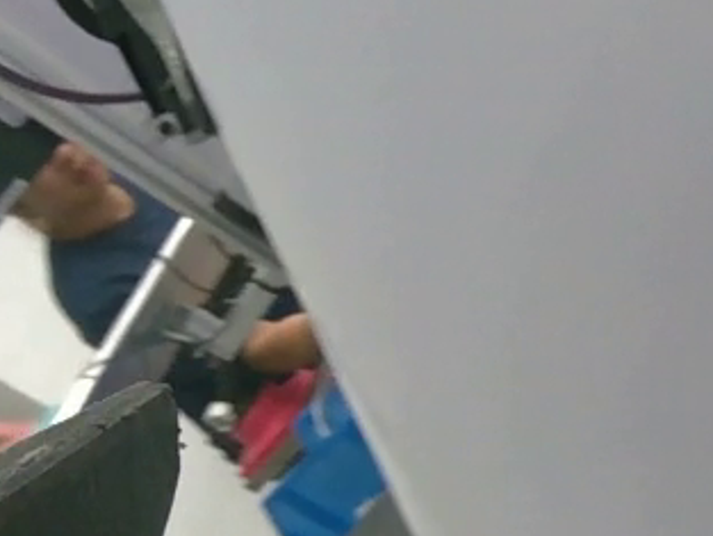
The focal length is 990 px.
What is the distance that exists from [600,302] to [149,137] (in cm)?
78.1

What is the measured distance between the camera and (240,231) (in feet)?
3.164

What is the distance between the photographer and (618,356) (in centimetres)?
22.7

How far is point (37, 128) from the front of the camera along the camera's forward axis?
1.113m

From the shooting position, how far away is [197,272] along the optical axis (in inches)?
44.58

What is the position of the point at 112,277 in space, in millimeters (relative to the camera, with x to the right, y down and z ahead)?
(-381, 15, 1651)

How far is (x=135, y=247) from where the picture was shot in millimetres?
1648

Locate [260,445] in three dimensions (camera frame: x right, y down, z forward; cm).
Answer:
(-14.9, 28.8, 164.4)

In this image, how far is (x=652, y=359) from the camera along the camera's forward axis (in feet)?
0.732

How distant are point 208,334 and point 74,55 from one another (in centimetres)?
33.6

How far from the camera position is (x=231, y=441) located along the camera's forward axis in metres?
1.679

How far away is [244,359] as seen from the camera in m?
1.692

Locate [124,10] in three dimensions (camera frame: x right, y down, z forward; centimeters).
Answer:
(-8.9, -10.0, 40.3)

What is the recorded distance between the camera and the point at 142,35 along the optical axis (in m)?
0.403

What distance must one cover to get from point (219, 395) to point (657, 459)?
1.498 meters
